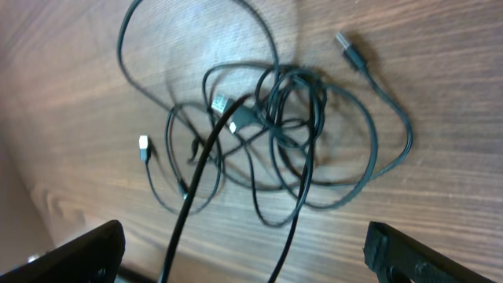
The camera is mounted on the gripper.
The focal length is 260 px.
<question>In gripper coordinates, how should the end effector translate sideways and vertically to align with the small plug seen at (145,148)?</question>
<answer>139mm left; 79mm down.</answer>
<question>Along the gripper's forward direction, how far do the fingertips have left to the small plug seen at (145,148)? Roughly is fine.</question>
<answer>231mm.</answer>
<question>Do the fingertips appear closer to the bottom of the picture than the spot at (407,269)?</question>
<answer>No.</answer>
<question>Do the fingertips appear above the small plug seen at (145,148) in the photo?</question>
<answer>No.</answer>
